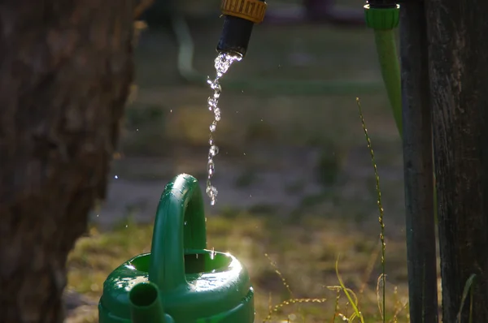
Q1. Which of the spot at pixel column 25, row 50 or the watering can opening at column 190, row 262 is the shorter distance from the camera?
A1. the spot at pixel column 25, row 50

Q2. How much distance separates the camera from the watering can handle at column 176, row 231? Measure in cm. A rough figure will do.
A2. 139 cm

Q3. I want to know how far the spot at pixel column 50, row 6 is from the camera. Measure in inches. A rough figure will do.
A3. 51 in

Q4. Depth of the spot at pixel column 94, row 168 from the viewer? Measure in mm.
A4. 1368 mm

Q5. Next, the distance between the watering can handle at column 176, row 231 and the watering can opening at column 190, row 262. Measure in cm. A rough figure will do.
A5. 15 cm

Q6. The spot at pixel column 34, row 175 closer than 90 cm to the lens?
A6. no

